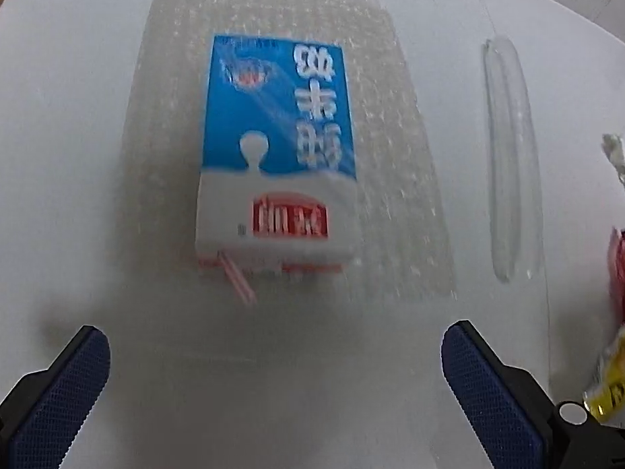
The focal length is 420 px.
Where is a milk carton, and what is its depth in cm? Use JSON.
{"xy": [279, 153], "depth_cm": 16.5}
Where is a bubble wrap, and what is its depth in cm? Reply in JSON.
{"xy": [328, 2], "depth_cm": 27.3}
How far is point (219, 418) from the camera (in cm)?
16.5
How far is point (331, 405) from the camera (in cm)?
17.2
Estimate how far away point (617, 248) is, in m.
0.224
